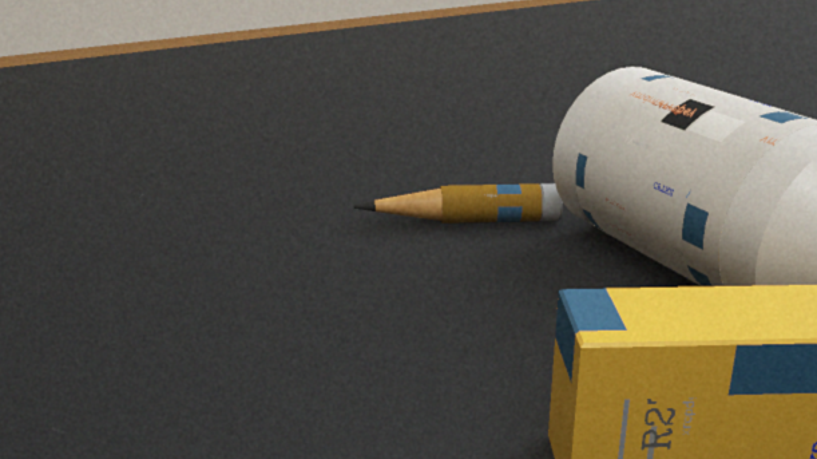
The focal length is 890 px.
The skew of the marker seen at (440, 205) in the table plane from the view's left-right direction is 2°.
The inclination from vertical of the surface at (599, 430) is 0°.
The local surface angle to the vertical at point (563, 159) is 2°.
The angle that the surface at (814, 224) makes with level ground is 65°.
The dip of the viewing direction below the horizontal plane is 23°.
